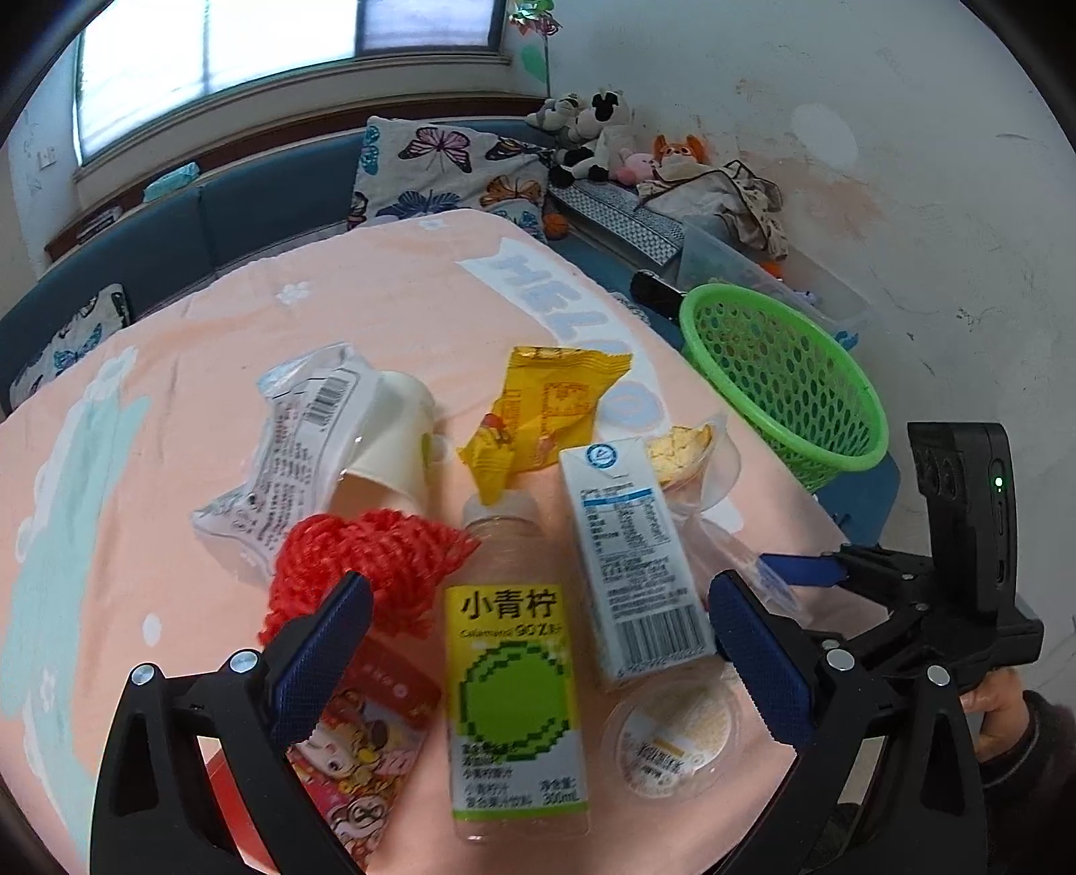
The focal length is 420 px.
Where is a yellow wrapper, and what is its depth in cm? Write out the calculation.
Position in the image: (543, 411)
Edges: (492, 503), (577, 349)
Span in the image = sqrt((577 - 492)^2 + (503 - 349)^2) = 176 px
Physical span: about 8.3 cm
Distance = focal length * physical span / span in the image = 420 * 8.3 / 176 = 19.8 cm
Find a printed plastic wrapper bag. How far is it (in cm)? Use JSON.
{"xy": [319, 396], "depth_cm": 17.0}
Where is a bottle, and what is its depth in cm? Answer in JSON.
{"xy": [517, 773], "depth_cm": 11.9}
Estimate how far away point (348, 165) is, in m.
0.859
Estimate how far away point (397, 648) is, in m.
0.149
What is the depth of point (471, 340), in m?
0.332
